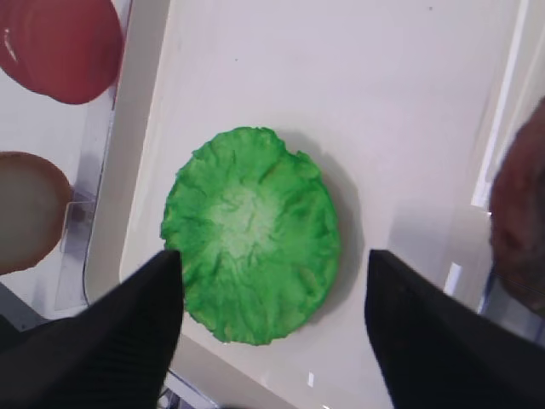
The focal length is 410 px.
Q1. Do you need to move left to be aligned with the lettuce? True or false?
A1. true

